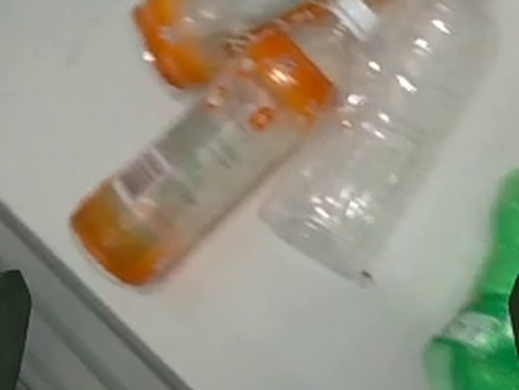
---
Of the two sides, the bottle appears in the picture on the left.
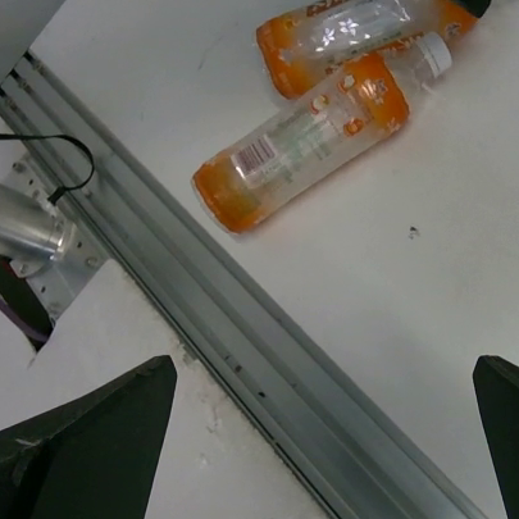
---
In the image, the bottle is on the right.
